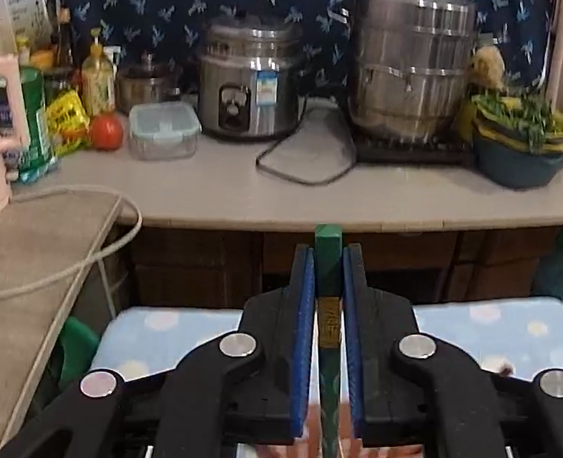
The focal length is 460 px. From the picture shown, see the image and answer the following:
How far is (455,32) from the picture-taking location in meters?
0.809

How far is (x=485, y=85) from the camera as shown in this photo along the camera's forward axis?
0.984 m

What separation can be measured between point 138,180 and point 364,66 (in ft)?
1.706

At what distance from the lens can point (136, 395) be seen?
0.078m

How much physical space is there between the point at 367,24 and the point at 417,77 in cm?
15.2

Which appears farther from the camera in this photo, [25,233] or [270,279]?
[270,279]

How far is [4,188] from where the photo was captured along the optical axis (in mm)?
684

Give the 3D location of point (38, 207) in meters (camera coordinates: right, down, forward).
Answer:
(-0.414, -0.018, 0.699)

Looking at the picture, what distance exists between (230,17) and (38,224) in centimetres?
65.1

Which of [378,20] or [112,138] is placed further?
[112,138]

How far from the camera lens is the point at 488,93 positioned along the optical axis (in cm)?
93.9

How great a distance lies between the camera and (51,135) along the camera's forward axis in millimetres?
946

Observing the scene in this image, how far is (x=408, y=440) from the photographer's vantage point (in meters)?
0.071

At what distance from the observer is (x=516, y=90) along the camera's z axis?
1.025 metres

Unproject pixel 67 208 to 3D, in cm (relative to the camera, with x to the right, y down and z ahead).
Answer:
(-36.0, -2.0, 70.7)

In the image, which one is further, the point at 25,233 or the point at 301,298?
the point at 25,233

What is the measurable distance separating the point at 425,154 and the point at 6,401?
2.926 feet

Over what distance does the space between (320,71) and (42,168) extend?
0.806 meters

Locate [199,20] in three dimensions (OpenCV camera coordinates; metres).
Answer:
(-0.236, -0.560, 1.143)

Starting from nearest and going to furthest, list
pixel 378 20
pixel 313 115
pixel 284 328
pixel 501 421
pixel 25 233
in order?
1. pixel 501 421
2. pixel 284 328
3. pixel 25 233
4. pixel 378 20
5. pixel 313 115

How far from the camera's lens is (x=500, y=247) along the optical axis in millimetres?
970

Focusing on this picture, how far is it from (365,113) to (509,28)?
54.8 cm

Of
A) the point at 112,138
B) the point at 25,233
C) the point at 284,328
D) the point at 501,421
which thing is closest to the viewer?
the point at 501,421
